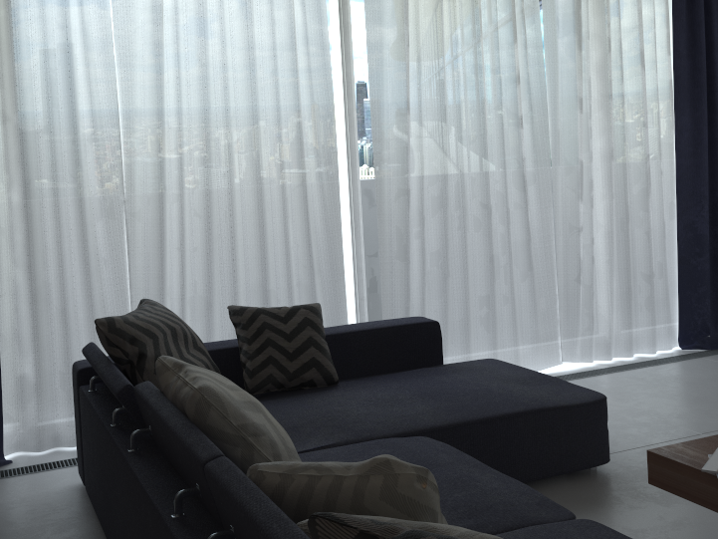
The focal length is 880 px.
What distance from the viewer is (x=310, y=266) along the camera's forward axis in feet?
14.7

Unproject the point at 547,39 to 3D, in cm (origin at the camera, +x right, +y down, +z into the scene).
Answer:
(107, -131, 496)

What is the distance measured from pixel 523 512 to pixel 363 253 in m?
2.49

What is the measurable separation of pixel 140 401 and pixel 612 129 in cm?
355

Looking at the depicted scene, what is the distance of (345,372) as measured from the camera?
3917 mm

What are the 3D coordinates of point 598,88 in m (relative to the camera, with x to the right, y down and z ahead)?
(1.40, -1.06, 5.15)

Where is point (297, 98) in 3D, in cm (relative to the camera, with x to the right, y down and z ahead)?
(-31, -86, 435)

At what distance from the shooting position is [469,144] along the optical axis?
483cm

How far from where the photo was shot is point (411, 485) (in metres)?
1.71

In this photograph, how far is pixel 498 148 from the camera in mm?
4878

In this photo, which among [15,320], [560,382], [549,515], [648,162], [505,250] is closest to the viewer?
[549,515]

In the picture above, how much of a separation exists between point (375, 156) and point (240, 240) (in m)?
0.83

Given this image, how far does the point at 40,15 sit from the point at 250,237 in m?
1.44

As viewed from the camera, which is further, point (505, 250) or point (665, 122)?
point (665, 122)

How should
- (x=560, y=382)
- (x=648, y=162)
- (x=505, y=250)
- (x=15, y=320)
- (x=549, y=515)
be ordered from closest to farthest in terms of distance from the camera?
(x=549, y=515) → (x=560, y=382) → (x=15, y=320) → (x=505, y=250) → (x=648, y=162)

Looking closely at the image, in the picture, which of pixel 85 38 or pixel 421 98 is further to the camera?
pixel 421 98

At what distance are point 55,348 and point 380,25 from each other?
7.47ft

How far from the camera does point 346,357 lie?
3913 mm

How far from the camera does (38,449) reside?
4010mm

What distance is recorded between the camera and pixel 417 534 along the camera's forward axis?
53.6 inches

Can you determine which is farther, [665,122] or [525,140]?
[665,122]

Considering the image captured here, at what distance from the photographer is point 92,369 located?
345cm

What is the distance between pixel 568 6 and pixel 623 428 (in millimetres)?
2401
